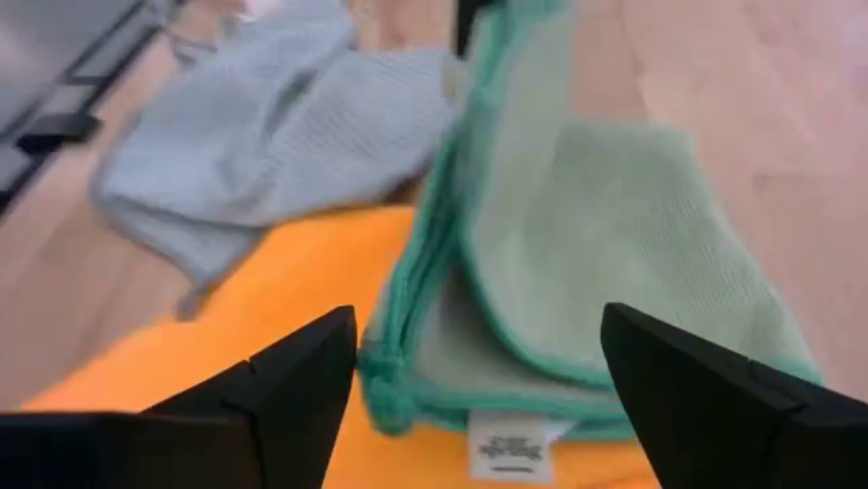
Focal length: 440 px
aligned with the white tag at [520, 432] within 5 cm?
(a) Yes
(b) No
b
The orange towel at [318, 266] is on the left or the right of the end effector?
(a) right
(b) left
b
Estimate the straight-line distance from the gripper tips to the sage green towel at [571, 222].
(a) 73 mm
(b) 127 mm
b
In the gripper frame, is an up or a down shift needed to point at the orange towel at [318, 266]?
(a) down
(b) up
a
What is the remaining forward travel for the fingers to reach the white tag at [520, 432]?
27 mm.
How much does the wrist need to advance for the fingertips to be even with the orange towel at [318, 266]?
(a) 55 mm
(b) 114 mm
b
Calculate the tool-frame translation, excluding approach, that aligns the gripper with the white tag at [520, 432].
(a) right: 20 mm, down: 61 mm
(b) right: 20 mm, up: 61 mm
a
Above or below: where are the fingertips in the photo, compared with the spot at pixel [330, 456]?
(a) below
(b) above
b
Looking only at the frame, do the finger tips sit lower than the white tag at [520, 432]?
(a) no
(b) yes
a
